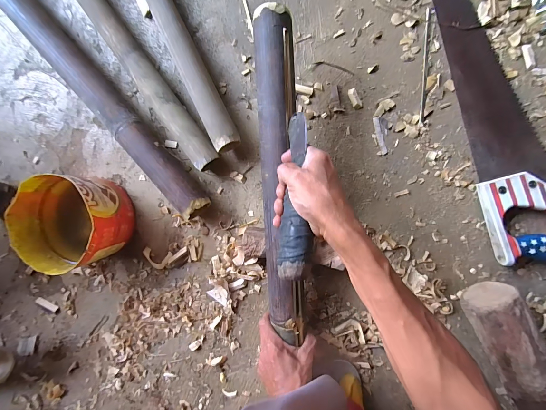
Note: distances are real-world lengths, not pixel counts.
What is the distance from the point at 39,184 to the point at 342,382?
58.3 cm

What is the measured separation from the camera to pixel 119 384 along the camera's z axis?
0.546 meters

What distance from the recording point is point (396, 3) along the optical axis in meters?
0.417

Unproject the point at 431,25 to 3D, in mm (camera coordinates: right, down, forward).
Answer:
(242, -273, 410)

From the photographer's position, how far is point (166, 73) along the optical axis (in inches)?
19.35

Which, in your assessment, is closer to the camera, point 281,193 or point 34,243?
point 281,193

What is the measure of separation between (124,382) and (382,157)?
24.47 inches

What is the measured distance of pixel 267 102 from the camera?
36.7 cm

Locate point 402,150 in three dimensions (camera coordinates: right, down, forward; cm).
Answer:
(20.6, -8.7, 43.2)

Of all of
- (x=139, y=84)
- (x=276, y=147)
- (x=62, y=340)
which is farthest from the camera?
(x=62, y=340)

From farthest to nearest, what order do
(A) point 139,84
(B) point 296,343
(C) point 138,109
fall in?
(C) point 138,109 → (A) point 139,84 → (B) point 296,343

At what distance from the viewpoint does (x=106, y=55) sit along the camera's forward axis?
50.5 cm

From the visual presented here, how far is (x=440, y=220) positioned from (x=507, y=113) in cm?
18.0

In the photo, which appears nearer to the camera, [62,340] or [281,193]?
[281,193]

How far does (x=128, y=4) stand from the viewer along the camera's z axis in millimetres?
490

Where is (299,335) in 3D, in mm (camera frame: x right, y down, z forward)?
(40, 193, 415)

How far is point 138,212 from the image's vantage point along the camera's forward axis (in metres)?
0.518

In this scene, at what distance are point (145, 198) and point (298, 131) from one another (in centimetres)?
32.4

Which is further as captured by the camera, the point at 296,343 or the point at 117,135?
the point at 117,135

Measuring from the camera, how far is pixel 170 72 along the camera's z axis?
49.1 cm

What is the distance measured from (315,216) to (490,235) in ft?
1.035

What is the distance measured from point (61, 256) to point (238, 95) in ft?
1.353

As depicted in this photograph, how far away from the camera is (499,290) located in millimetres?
368
